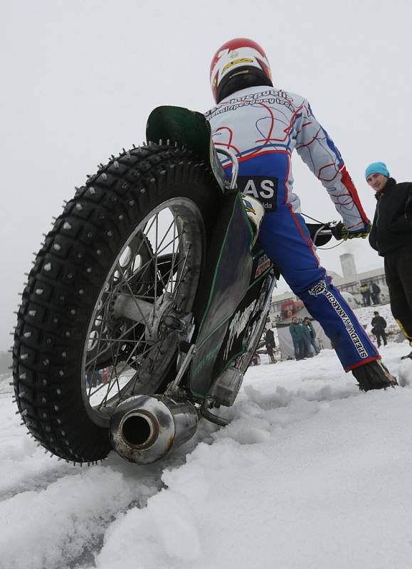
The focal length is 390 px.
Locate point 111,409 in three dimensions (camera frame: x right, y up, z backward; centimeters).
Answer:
(-32, -42, -132)

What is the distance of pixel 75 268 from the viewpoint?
94 cm

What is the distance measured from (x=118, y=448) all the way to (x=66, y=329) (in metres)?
0.36

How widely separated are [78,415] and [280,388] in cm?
118

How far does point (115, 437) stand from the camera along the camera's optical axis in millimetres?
1035

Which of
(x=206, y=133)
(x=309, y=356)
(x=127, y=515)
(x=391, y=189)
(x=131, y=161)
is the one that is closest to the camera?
(x=127, y=515)

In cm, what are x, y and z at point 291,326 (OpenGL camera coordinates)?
(270, -134, -1249)

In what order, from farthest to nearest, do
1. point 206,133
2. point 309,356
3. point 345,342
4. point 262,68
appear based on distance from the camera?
point 309,356 → point 262,68 → point 345,342 → point 206,133

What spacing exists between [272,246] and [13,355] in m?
1.16

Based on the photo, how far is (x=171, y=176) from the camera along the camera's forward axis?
1.18 m

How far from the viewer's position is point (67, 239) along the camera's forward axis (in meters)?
0.96

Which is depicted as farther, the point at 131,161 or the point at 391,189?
the point at 391,189

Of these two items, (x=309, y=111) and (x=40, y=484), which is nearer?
(x=40, y=484)

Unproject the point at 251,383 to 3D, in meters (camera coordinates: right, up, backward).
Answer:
(0.39, -0.86, -3.41)

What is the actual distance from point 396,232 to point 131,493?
2.64m

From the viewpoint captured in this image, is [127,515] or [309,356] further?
[309,356]

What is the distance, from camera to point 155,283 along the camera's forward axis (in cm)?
147

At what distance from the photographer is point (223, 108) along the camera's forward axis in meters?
2.02

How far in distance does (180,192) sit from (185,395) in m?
0.66

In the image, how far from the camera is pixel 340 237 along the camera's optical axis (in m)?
2.36

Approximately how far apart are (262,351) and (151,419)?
15206 millimetres

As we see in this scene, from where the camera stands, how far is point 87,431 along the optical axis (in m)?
1.08

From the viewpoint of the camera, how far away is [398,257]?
115 inches
